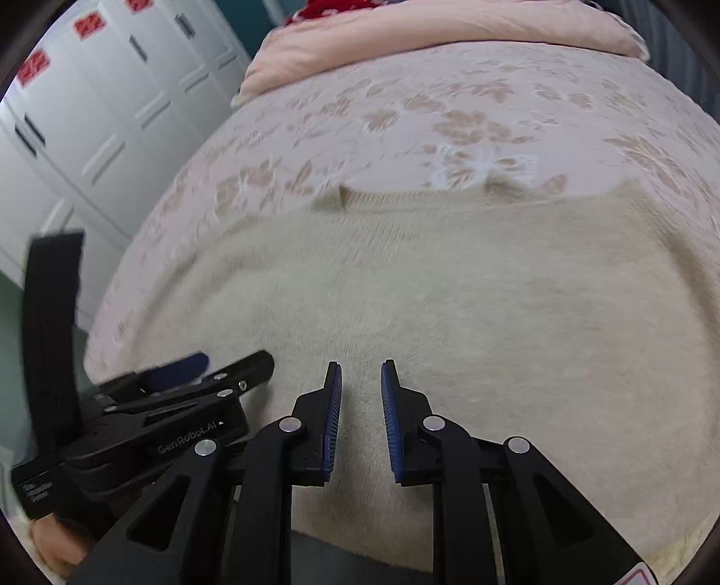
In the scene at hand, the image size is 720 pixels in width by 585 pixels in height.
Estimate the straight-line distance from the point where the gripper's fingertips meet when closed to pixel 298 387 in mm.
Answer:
39

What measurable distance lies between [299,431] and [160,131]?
160.5 cm

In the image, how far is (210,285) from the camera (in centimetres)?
22.0

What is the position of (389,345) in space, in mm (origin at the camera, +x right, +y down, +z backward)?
(14, 22, -141)

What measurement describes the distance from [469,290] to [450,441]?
0.095 m

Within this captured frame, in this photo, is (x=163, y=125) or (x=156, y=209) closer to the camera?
(x=156, y=209)

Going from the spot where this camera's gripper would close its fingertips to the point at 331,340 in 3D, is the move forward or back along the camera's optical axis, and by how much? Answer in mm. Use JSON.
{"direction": "forward", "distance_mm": 24}

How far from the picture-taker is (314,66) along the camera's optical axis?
2.149 ft

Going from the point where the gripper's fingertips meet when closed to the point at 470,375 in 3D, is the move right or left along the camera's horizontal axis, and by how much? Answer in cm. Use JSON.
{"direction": "right", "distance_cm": 5.0}

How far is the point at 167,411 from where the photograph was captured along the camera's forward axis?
88mm

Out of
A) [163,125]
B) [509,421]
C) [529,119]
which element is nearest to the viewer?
[509,421]

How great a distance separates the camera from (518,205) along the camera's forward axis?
0.174 meters

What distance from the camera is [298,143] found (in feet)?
1.281

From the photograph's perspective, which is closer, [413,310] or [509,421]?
[509,421]

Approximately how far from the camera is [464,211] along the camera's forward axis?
187 mm

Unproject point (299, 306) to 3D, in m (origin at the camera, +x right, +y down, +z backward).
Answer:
(-0.040, 0.002, -0.176)

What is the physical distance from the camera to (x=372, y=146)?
0.306 metres

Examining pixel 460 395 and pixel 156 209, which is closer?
pixel 460 395

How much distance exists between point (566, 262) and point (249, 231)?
0.255m

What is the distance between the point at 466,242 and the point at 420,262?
3.4 cm

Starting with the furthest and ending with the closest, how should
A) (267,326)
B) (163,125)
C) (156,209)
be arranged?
(163,125) > (156,209) > (267,326)

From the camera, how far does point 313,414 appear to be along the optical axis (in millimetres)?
85

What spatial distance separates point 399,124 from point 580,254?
0.963 feet

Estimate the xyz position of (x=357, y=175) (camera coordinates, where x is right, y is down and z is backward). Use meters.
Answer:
(-0.005, -0.139, -0.282)

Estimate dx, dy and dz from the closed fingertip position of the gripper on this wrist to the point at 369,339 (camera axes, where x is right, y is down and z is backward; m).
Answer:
(0.003, -0.018, -0.017)

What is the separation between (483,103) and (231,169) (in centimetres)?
43.8

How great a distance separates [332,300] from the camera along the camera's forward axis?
17.0cm
